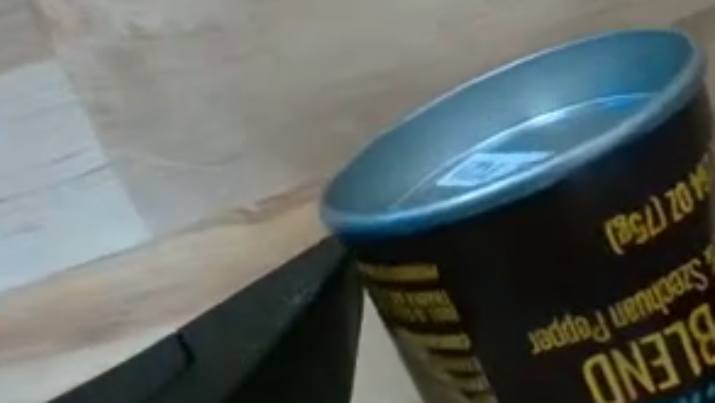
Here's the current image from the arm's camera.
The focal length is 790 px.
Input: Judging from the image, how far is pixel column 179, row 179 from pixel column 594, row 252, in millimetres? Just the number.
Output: 74
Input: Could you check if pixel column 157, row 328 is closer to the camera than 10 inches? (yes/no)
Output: yes
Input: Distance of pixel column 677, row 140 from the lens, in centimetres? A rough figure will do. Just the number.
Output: 8
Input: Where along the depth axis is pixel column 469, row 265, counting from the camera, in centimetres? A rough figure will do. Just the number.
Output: 8
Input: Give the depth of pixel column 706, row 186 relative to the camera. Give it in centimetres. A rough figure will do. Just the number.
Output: 8
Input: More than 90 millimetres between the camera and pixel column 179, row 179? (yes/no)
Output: yes
